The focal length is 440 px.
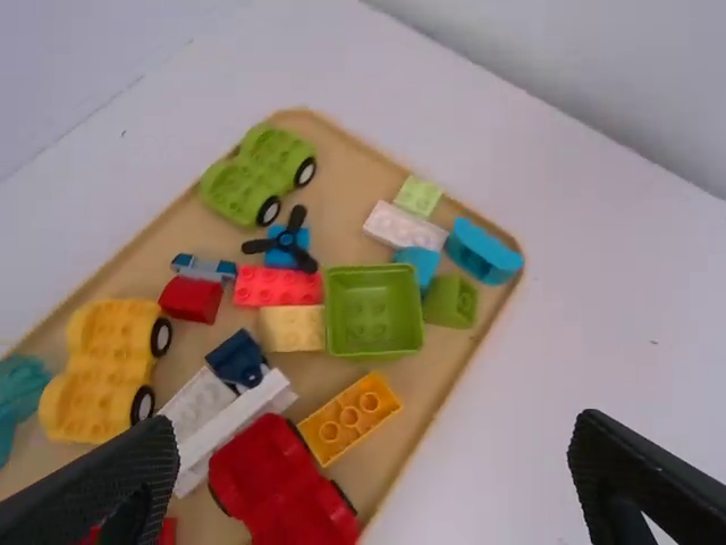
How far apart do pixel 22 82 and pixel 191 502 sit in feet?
1.153

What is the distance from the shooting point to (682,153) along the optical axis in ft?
1.430

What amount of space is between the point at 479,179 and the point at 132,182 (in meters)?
0.310

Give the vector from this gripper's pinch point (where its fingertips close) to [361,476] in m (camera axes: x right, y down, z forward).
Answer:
(-0.008, 0.101, 0.206)

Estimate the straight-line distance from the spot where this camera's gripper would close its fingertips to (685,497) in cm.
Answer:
5.5

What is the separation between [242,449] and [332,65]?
1.236ft

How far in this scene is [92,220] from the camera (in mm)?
365

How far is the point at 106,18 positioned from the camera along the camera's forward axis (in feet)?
1.226

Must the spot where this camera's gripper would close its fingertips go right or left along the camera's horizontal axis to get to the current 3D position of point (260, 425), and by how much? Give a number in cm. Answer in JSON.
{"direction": "left", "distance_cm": 7.3}

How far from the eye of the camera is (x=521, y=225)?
39.5 centimetres

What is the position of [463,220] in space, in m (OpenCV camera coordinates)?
(0.073, -0.045, 0.358)

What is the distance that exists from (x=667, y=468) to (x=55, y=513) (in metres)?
0.088

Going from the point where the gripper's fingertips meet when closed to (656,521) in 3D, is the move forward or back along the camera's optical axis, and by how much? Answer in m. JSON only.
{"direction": "back", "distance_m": 0.027}

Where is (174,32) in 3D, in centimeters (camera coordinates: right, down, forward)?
(-20.0, -24.5, 44.0)

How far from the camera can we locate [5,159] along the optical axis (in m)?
0.370

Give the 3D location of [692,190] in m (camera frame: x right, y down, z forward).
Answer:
(0.312, -0.084, 0.428)

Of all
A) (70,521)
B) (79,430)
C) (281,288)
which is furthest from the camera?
(281,288)

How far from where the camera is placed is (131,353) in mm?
297

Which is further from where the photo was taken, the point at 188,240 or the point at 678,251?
the point at 678,251

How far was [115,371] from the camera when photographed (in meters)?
0.292

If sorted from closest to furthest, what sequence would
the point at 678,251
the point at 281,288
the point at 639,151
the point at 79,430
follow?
the point at 79,430
the point at 281,288
the point at 678,251
the point at 639,151

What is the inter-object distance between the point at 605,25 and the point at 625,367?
30.1cm

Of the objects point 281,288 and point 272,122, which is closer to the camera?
point 281,288

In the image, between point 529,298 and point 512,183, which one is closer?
point 529,298

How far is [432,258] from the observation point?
1.124 ft

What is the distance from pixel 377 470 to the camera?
11.94 inches

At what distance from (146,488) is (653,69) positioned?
0.488 meters
